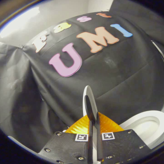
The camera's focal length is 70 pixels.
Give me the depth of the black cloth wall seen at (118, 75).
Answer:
59.0cm.
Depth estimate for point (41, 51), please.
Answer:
72.8cm.
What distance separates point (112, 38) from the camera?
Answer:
58.0cm.
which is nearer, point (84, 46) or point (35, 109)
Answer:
Point (35, 109).
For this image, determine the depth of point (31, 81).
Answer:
58.6cm.
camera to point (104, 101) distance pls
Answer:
62.0cm.
